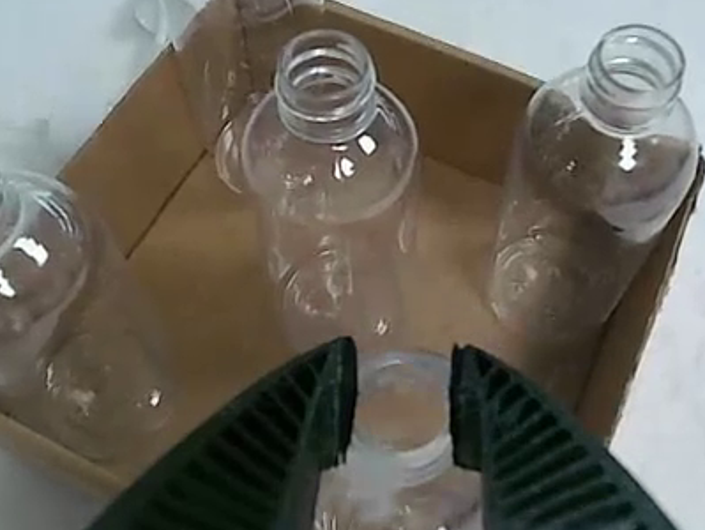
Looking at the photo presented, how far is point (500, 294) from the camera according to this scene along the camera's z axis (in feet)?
0.833

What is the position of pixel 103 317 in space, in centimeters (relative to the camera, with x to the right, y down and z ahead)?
(-5.9, 1.2, 19.6)

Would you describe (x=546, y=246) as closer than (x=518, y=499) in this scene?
No

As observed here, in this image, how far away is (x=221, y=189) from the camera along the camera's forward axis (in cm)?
29.0

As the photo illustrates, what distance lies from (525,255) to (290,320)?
73 mm

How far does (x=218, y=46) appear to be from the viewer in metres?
0.239

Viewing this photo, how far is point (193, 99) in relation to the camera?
269mm

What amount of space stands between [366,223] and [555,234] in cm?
5.2

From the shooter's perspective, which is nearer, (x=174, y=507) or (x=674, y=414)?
(x=174, y=507)

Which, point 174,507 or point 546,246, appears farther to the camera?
point 546,246

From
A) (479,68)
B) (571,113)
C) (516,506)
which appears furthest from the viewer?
(479,68)

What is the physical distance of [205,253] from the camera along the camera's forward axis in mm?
277

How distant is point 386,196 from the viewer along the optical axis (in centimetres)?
18.5

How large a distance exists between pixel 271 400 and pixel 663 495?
0.163 m

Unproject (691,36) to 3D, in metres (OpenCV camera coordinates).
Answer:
(0.142, -0.096, 0.327)

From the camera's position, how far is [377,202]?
0.185m

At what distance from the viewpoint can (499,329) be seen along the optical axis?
10.30 inches

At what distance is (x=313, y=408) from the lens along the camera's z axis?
118 millimetres

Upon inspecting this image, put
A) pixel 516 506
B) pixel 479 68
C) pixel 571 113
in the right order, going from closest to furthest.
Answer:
pixel 516 506 < pixel 571 113 < pixel 479 68

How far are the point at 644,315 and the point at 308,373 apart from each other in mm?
124

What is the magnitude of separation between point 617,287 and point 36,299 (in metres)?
0.152

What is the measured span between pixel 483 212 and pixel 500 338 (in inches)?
1.91

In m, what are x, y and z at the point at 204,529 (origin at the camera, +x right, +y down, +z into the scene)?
(-0.017, 0.030, 0.093)
